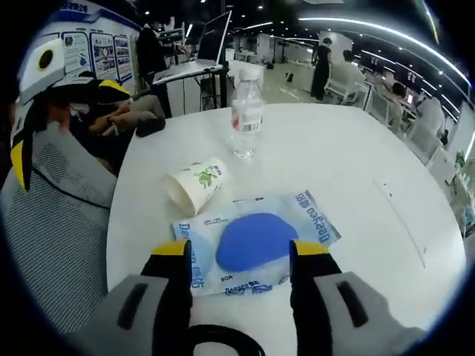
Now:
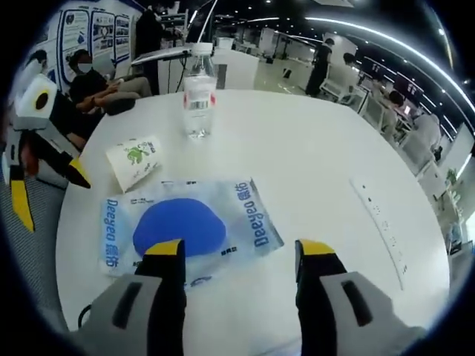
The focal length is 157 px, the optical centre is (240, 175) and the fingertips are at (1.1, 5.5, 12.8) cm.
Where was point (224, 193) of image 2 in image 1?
[289, 204]
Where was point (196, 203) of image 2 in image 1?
[269, 216]
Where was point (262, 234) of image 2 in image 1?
[324, 232]
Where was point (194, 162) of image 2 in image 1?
[250, 180]
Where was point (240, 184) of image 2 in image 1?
[298, 195]
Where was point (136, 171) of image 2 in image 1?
[207, 194]
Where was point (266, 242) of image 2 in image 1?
[328, 238]
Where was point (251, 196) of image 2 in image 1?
[310, 203]
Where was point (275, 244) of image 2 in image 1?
[335, 238]
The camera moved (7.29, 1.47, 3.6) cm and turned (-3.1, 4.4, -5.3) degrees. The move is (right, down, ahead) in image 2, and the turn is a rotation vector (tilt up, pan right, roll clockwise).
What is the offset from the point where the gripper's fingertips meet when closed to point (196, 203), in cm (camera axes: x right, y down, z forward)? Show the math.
Same point in image 1: (269, 216)
Lens distortion: small
Corrected for the turn = (269, 216) rotated by (3.1, -4.4, 5.3) degrees = (253, 209)
Shift in x = 253 - 196 = 57 px
Pixels from centre = 253 - 240 = 13 px
Depth = (focal length · move right - pixels from centre · move ahead) / shift = (157 · 7.29 - 13 · 3.6) / 57 = (1144.53 - 46.8) / 57 = 1097.73 / 57 = 19.3 cm
Right of the camera ≈ -5.6 cm
Down from the camera ≈ 3.6 cm
Offset = (right, down, depth) - fingertips = (-5.6, 3.6, 19.3) - (1.1, 5.5, 12.8) = (-6.7, -1.9, 6.5) cm
Would the fingertips close on that exact spot? no
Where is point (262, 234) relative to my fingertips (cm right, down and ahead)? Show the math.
Same point in image 1: (324, 232)
Lens distortion: too large to triangulate
Depth by eye ≈ 16.7 cm
Right of the camera ≈ 2.5 cm
Down from the camera ≈ 6.7 cm
Offset = (right, down, depth) - fingertips = (2.5, 6.7, 16.7) - (1.1, 5.5, 12.8) = (1.4, 1.2, 3.9) cm
Would the fingertips close on that exact spot? no
